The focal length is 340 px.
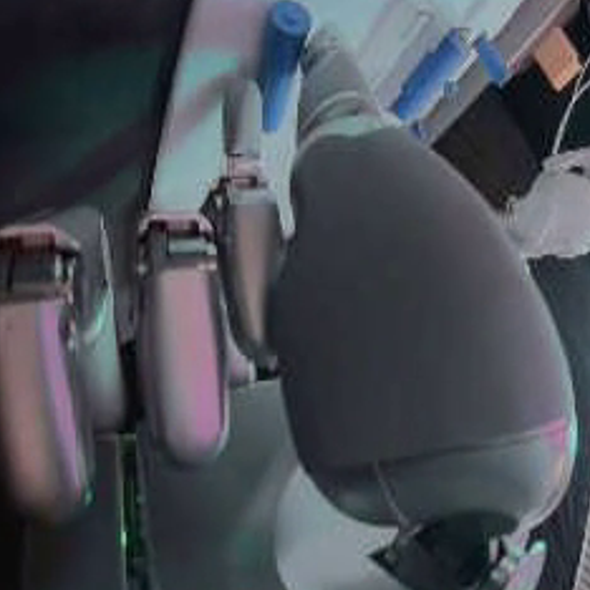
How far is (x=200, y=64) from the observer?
0.099 m

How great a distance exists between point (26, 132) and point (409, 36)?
0.170 metres

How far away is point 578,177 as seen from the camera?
32.0 centimetres

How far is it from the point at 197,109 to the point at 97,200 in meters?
0.056

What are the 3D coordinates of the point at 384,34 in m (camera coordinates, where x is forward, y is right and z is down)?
(0.146, 0.046, -0.104)

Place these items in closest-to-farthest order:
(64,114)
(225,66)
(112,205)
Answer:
(64,114), (225,66), (112,205)

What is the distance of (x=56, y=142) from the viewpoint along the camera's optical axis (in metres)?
0.091

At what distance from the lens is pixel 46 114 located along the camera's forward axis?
0.260ft

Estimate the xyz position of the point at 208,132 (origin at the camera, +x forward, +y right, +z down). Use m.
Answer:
(0.135, -0.038, -0.054)

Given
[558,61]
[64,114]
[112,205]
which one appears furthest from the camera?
[558,61]

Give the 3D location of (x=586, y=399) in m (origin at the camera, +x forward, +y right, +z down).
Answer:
(1.919, 2.022, 0.746)

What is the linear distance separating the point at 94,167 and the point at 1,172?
3.6cm

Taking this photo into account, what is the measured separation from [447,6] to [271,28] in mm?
143

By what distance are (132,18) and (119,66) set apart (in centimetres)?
1.5

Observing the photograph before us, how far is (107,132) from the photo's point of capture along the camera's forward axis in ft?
0.337

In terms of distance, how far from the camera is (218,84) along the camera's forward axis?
0.113 metres

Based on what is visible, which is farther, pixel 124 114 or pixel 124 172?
pixel 124 172

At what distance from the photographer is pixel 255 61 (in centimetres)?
11.5

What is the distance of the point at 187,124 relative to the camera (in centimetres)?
12.2

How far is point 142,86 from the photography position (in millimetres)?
96

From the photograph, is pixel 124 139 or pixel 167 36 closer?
pixel 167 36

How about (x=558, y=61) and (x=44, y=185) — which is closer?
(x=44, y=185)

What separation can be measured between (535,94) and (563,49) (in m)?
0.783
